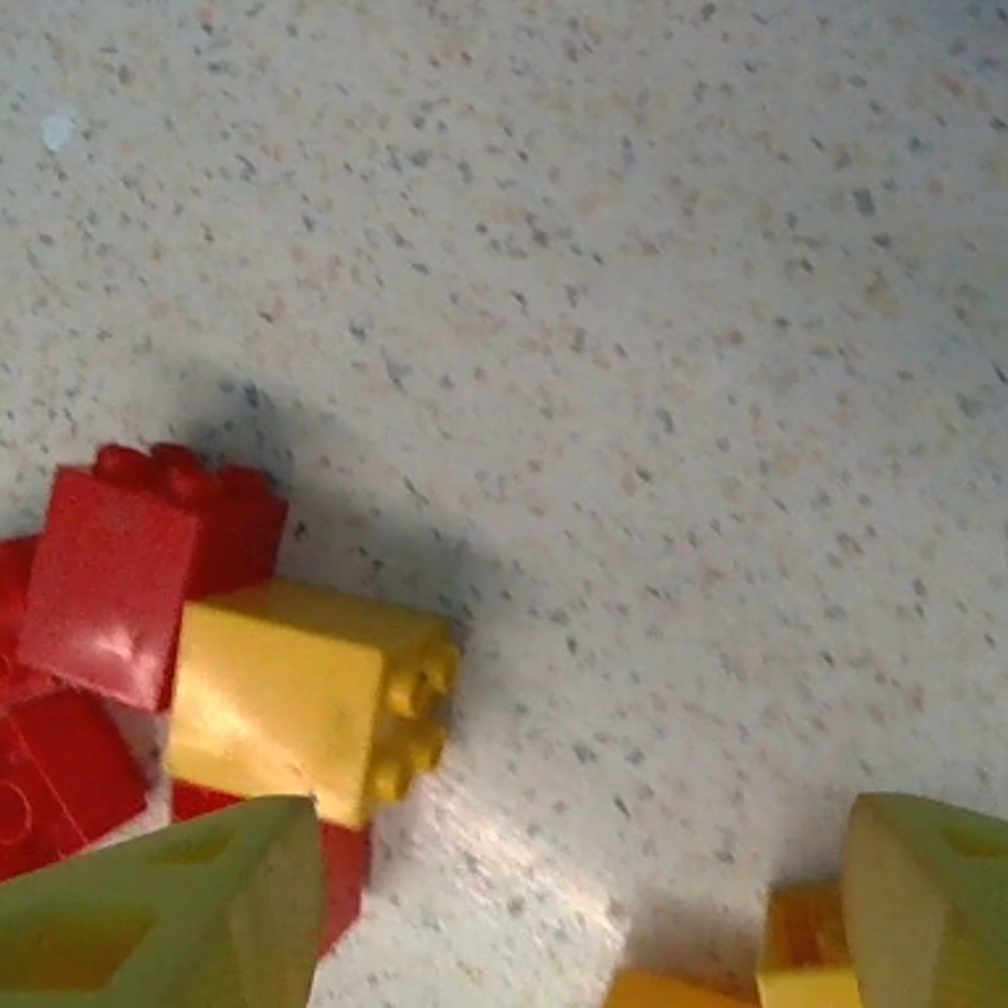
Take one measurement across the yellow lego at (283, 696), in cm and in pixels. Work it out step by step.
True size ≈ 4.9 cm
Opposite edges: (179, 673), (444, 732)
Size in the image = √((444 - 179)² + (732 - 673)²) = 271 px
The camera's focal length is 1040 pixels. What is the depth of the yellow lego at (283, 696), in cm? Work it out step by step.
Depth = focal length · true size / size in the image = 1040 · 4.9 / 271 = 18.8 cm
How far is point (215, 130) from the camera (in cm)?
20.9
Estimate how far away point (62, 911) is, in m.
0.071
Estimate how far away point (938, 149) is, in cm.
17.7
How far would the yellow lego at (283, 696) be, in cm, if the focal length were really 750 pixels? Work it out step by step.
Depth = focal length · true size / size in the image = 750 · 4.9 / 271 = 13.6 cm
